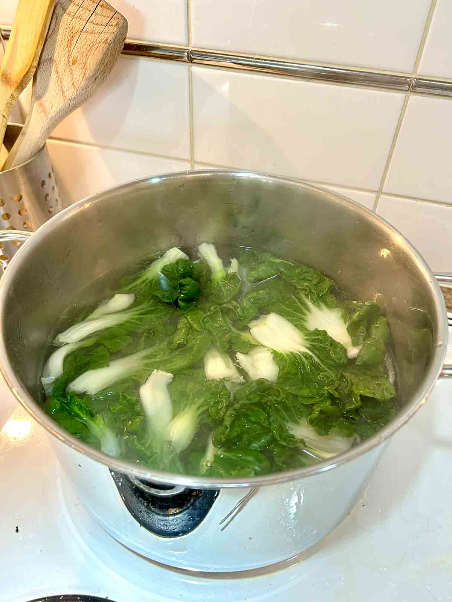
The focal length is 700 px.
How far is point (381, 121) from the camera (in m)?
0.460
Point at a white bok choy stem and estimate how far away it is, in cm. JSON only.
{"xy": [93, 326], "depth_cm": 46.8}
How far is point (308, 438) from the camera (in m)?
0.404
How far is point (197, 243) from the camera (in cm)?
52.3
